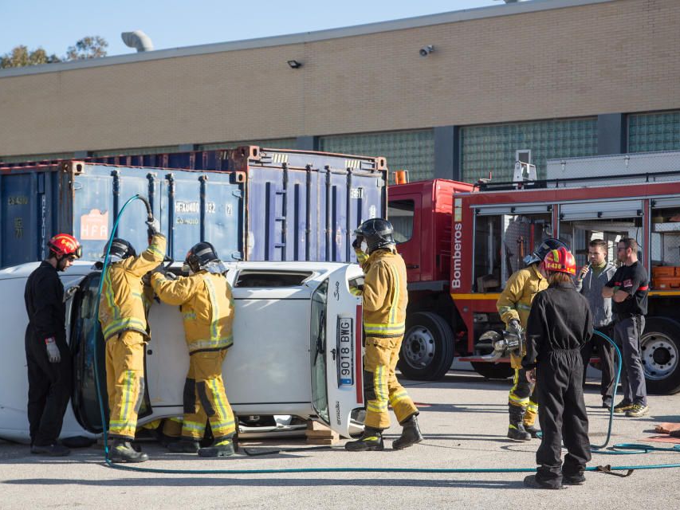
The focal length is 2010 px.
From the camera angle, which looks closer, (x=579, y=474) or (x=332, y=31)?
(x=579, y=474)

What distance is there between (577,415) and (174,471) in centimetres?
305

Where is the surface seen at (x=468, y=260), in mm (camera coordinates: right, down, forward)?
(1828, 85, 28588)

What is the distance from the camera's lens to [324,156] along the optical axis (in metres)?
26.2

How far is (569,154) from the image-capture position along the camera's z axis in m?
46.2

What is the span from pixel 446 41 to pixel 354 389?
3328 cm

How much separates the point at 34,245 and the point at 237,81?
3394 cm

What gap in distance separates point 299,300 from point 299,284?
1541mm

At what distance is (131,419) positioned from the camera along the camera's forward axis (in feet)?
52.4

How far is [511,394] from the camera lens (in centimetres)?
1819

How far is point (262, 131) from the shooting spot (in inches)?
2179

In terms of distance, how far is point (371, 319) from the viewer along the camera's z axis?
16.9m

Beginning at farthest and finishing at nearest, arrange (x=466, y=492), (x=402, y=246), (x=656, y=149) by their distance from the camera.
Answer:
(x=656, y=149)
(x=402, y=246)
(x=466, y=492)

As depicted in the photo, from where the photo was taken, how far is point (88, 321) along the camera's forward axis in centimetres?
1733

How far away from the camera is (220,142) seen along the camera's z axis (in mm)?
56750

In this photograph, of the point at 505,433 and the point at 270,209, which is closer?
the point at 505,433

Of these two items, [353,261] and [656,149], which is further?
[656,149]

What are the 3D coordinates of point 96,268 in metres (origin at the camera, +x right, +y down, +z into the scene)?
(-2.13, 0.11, 17.53)

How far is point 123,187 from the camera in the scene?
71.9 ft

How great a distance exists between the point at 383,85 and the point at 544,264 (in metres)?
36.6

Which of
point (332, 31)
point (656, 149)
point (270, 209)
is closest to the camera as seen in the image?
point (270, 209)

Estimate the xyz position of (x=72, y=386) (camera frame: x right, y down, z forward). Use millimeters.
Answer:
(-2298, 1129, 17304)

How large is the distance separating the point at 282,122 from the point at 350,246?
28048mm
